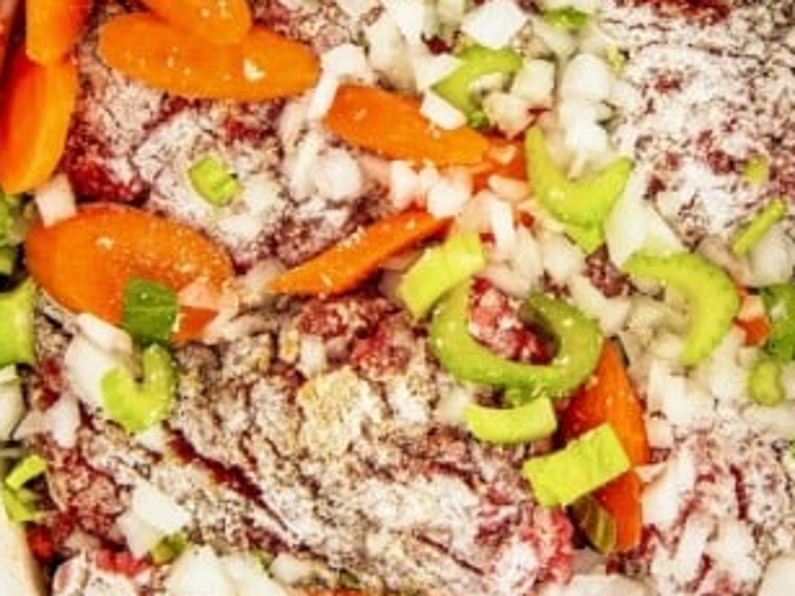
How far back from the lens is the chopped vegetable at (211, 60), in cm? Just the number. 63.3
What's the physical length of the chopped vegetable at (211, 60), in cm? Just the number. 4.1
